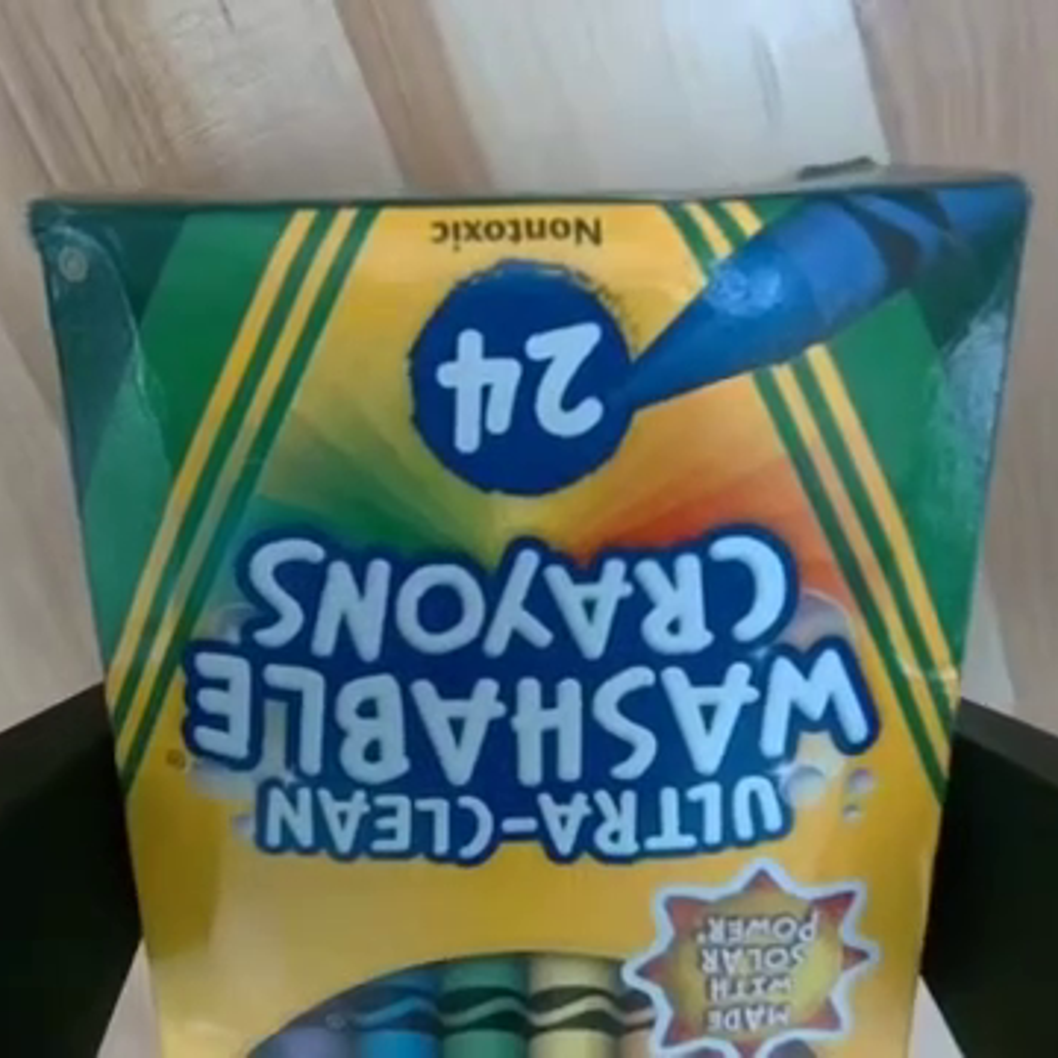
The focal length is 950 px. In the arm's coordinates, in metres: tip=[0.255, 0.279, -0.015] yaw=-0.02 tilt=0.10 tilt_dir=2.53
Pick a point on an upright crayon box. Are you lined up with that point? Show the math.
Upright crayon box: pixel (527, 615)
Going straight down, the gripper lands at: (525, 698)
Offset right in the image ≈ -0.001 m
Offset up in the image ≈ 0.026 m
Image right, in the arm's axes = (cos(yaw), sin(yaw)) = (cos(-0.02), sin(-0.02)) = (1.000, -0.020)
Image up, in the arm's axes = (-sin(yaw), cos(yaw)) = (0.020, 1.000)
Move = offset right * image right + offset up * image up = -0.001 * (1.000, -0.020) + 0.026 * (0.020, 1.000) = (0.000, 0.026) m
Goal = tip + move = (0.255, 0.279) + (0.000, 0.026) = (0.255, 0.305) m
Length of the move = sqrt(0.000^2 + 0.026^2) = 0.026 m
Lined up (within 0.02 m)? 0.026 >= 0.02, so no
